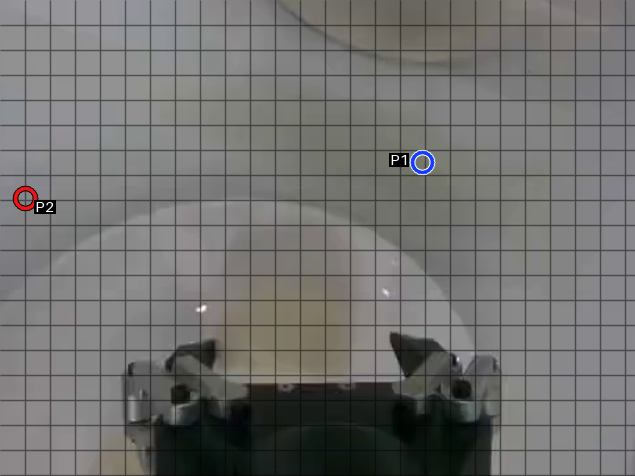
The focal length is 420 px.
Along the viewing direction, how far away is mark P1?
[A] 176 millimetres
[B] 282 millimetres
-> B
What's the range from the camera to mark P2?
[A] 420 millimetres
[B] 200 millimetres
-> B
